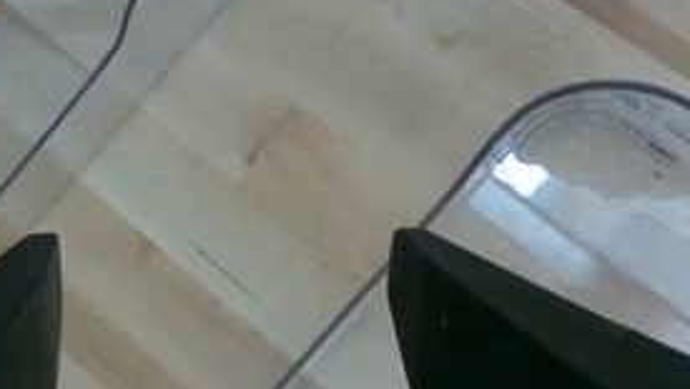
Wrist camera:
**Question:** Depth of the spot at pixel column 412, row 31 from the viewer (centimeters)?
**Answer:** approx. 32.3 cm

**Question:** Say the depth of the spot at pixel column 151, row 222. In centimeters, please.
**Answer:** approx. 36.1 cm

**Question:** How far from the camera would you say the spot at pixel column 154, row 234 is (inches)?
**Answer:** approx. 14.2 in

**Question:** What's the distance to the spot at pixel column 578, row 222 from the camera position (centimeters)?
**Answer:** approx. 32.3 cm

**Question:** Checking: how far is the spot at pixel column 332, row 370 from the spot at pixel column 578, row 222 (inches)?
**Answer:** approx. 4.5 in

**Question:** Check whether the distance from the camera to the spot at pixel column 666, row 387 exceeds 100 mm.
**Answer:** no

